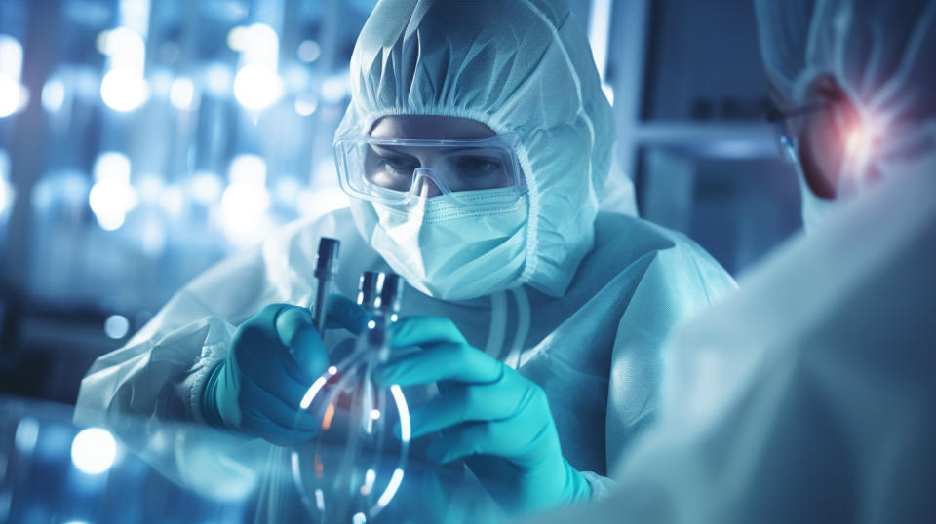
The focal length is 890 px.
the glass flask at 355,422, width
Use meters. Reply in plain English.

To fit around the glass flask at 355,422, the fingers should spread 0.073 meters.

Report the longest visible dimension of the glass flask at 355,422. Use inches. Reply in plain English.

In real life, the glass flask at 355,422 is about 6.7 inches long.

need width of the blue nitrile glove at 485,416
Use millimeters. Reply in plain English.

Side to side, the width of the blue nitrile glove at 485,416 is about 86 millimeters.

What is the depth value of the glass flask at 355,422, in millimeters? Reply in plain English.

Seen from the camera, the glass flask at 355,422 lies at a depth of 595 millimeters.

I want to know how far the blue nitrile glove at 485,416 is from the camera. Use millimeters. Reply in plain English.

The distance between the lens and the blue nitrile glove at 485,416 is 630 millimeters.

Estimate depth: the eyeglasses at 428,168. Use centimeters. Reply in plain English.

Relative to the camera, the eyeglasses at 428,168 sits at a depth of 76.3 centimeters.

